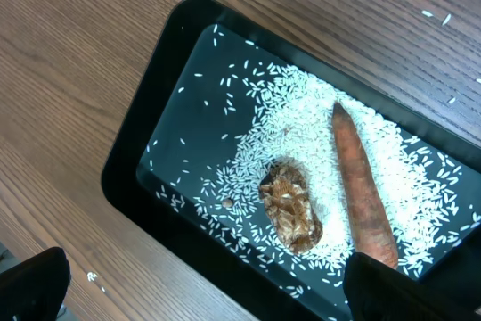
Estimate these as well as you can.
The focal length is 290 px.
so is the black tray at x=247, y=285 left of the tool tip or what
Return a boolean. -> False
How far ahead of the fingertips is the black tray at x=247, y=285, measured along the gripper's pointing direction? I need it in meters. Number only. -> 0.110
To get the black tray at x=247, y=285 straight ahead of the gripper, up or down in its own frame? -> down
